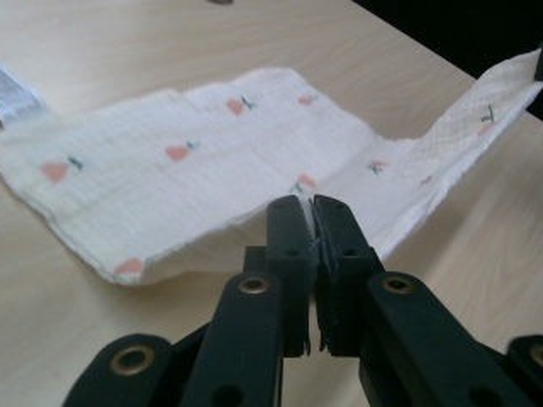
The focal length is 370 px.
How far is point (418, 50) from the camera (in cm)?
53.8
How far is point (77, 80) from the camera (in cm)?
29.4
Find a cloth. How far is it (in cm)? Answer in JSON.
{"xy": [151, 177], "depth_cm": 25.1}
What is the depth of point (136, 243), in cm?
21.7
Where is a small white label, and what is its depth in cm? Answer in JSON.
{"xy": [16, 105], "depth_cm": 25.9}
